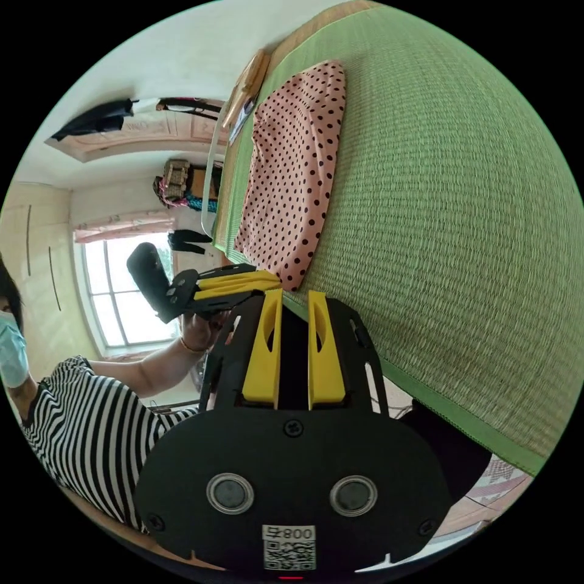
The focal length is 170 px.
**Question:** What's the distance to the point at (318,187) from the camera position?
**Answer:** Approximately 16.4 cm.

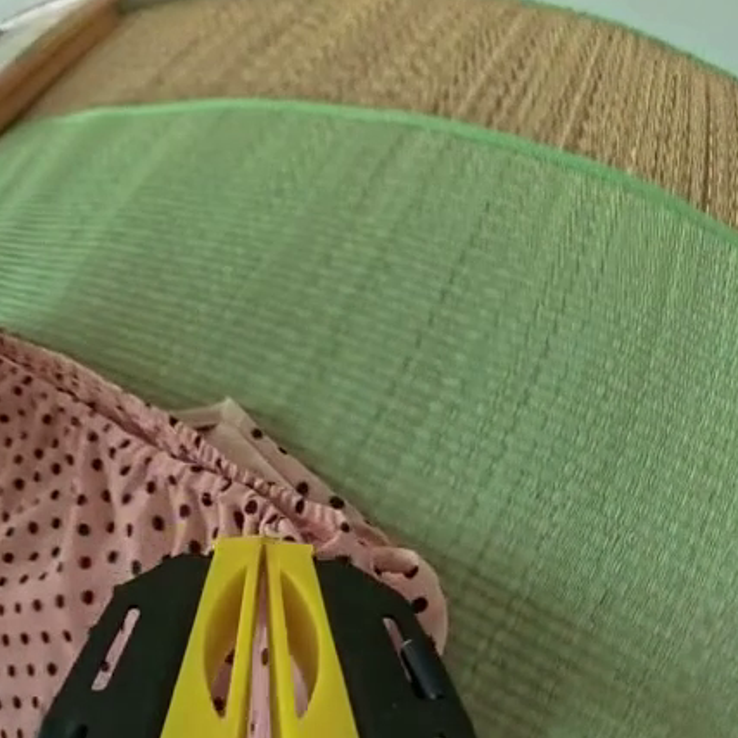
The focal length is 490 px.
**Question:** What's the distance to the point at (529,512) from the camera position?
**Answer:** Approximately 18.3 cm.

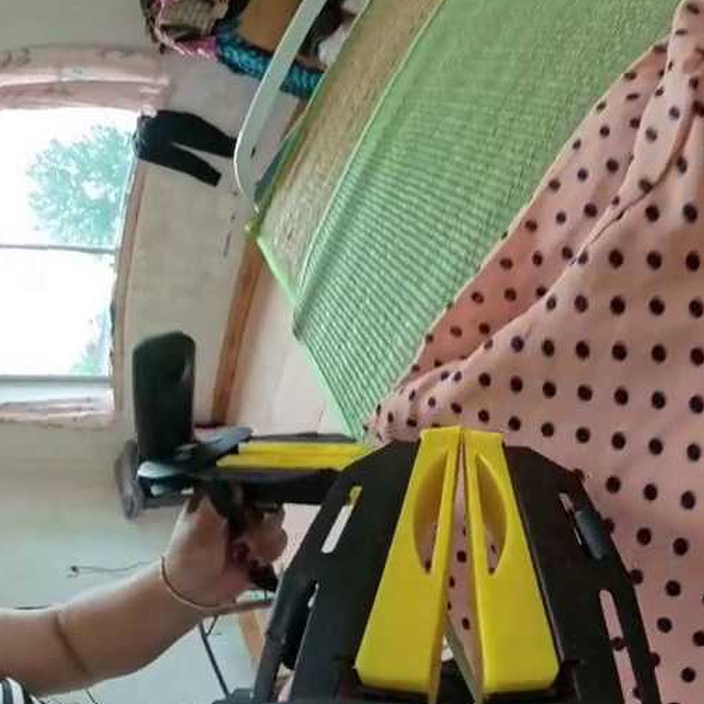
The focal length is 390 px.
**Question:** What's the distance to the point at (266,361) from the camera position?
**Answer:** Approximately 245.5 cm.

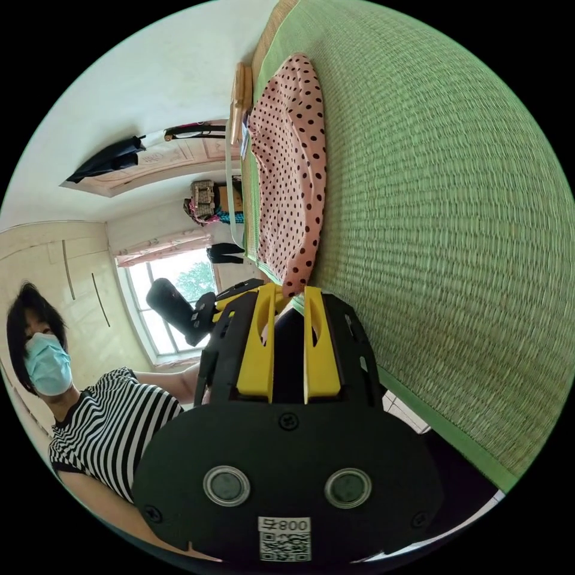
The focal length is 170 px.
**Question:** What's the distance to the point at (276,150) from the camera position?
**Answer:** Approximately 22.5 cm.

